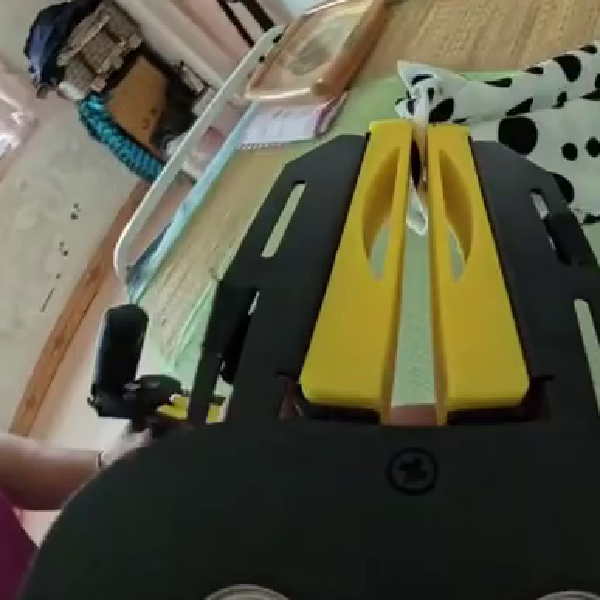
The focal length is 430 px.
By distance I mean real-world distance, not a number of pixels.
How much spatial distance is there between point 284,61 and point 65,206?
2.396m

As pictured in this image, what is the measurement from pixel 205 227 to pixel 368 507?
0.988 meters

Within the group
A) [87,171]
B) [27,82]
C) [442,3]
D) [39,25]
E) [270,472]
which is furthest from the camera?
[87,171]

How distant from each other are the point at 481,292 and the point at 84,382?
10.632 feet

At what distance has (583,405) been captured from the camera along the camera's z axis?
0.192ft

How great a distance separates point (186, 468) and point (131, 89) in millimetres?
2500

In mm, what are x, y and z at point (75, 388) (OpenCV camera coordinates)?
(-1567, 705, 2987)

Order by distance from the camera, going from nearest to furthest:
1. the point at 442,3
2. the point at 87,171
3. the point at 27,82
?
the point at 442,3, the point at 27,82, the point at 87,171

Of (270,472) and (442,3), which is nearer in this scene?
(270,472)

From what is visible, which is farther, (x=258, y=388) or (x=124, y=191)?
(x=124, y=191)

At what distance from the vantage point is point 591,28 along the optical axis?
41.6 centimetres

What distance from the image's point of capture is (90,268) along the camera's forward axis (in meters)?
3.056

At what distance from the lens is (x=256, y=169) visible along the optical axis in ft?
3.083

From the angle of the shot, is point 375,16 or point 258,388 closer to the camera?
point 258,388

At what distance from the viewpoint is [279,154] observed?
893mm

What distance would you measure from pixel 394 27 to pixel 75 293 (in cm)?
300.4

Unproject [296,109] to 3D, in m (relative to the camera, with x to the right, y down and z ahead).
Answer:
(-0.018, -0.403, 0.880)

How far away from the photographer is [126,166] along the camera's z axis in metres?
2.811

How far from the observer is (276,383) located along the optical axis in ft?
0.234

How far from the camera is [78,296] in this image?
121.94 inches

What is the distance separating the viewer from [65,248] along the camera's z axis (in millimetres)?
2912

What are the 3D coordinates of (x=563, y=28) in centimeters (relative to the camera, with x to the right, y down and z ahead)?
(37.4, -37.1, 45.2)

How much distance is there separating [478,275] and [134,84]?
2.506m
